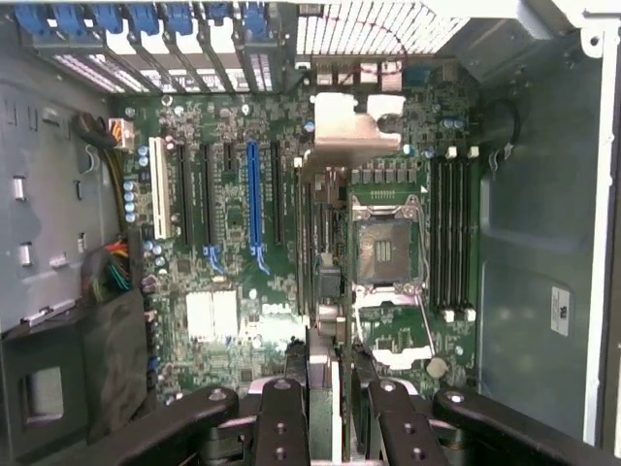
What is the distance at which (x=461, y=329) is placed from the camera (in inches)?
14.35

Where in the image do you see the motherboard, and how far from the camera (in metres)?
(222, 243), 0.344 metres

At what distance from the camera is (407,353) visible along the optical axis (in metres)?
0.315

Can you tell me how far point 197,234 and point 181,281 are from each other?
4.5 centimetres

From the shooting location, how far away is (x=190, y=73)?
0.280 metres

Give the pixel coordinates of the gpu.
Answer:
(325, 281)

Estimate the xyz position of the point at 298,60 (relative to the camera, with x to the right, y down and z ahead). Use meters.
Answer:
(-0.009, -0.142, 0.305)

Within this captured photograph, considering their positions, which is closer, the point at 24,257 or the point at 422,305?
the point at 24,257

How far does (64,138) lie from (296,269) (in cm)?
20.6

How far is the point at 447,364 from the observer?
0.365 m

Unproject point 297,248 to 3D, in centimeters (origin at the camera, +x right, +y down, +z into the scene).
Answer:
(-1.1, 0.9, 34.5)

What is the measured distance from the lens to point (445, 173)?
34.6 cm

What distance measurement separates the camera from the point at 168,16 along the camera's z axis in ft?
0.703

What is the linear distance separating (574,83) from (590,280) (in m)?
0.115

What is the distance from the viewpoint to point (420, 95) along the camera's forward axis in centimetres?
34.2

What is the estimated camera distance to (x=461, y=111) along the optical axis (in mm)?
346

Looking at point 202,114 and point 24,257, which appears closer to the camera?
point 24,257

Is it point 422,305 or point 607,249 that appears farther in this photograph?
point 422,305

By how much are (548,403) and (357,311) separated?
0.513 ft
